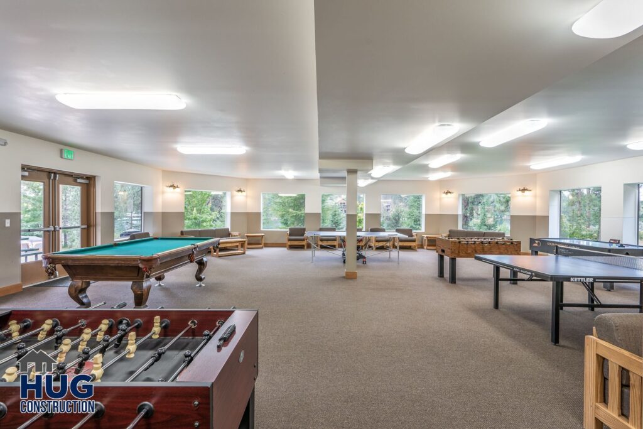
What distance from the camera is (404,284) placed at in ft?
19.1

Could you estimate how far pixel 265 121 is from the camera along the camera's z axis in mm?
4340

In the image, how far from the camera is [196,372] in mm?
1077

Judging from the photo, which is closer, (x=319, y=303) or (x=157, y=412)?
(x=157, y=412)

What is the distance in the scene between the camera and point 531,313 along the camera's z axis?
4.19 m

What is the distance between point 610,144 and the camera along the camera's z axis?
543cm

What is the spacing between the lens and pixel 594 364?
1.93 metres

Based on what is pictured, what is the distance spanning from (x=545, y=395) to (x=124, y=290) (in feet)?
20.2

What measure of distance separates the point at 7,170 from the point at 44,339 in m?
5.32

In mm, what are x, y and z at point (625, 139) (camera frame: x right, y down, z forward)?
(5162, -1268, 5098)

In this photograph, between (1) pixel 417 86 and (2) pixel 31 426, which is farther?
(1) pixel 417 86

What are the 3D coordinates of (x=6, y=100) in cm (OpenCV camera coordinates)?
(-378, -136, 360)

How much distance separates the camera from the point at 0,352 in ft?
4.72

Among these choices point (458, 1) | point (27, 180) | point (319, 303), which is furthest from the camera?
point (27, 180)

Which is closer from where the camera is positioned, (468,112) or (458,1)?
(458,1)

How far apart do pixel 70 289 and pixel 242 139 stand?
3.35 m

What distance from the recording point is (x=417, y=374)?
2.61 metres

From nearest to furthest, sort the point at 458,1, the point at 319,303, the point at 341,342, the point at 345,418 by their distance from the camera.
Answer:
the point at 458,1 → the point at 345,418 → the point at 341,342 → the point at 319,303

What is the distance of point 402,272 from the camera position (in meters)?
7.05

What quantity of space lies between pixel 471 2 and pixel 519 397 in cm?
270

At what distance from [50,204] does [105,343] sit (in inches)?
251

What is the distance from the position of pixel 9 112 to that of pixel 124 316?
4.32 metres

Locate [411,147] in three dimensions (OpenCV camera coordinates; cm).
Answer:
(153, -113, 511)
